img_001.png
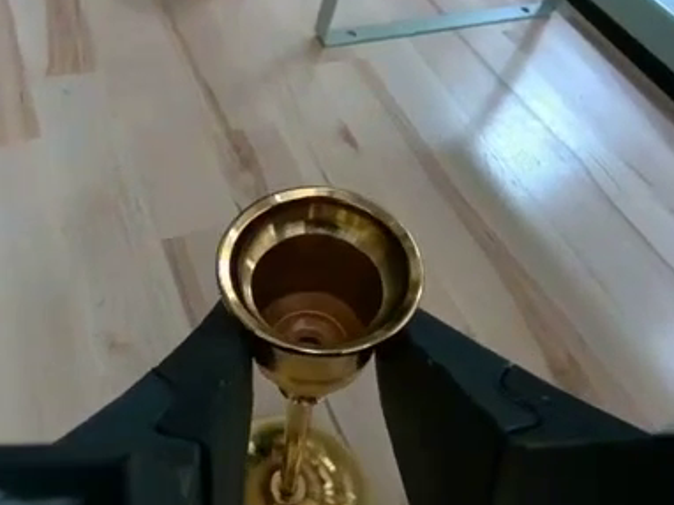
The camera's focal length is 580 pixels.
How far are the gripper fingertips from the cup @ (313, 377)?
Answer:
1.7 cm
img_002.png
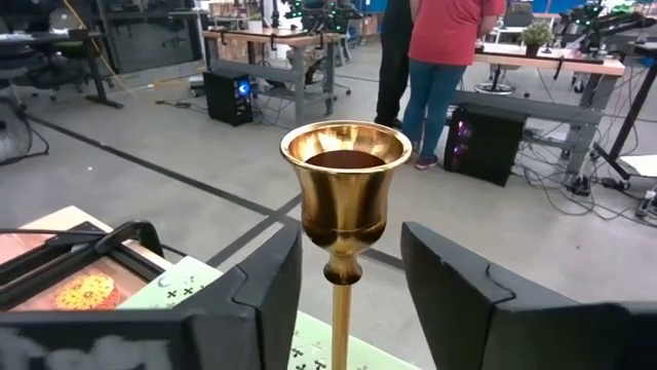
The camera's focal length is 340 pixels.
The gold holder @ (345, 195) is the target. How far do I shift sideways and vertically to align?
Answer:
left by 0.6 cm, up by 2.5 cm
